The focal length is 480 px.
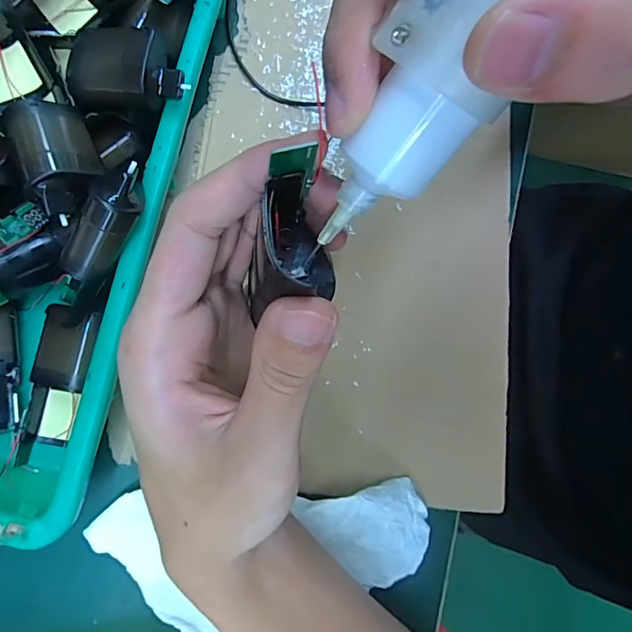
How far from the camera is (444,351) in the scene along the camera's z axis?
0.965 feet

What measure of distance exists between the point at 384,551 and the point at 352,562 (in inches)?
0.81

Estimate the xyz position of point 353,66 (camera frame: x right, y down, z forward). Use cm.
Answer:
(0.9, -5.8, 10.6)

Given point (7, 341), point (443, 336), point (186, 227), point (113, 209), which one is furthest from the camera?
point (443, 336)

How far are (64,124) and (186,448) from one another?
0.525ft

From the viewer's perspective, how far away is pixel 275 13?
0.30 metres

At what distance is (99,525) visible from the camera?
260 millimetres

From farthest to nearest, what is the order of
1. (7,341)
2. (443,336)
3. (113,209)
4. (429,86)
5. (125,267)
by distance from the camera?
1. (443,336)
2. (7,341)
3. (125,267)
4. (113,209)
5. (429,86)

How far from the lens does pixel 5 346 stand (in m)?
0.25

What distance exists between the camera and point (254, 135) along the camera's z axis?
0.954 feet

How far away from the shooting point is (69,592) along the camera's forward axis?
27.3cm

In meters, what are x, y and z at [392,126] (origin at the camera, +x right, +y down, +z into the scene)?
(0.018, -0.045, 0.110)

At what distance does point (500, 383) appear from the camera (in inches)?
11.61

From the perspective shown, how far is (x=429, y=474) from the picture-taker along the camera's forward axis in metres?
0.29

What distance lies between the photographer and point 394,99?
10.7 cm

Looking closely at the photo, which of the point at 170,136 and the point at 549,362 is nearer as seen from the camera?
the point at 170,136

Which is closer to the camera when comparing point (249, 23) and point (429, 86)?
point (429, 86)

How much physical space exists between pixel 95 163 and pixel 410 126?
164mm

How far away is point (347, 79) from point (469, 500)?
0.26 meters

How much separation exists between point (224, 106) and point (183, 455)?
22.9 cm

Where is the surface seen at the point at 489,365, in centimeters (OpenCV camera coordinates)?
(9.6, 2.6, 29.3)

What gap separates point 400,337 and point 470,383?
46 millimetres

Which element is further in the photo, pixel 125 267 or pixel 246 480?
pixel 125 267
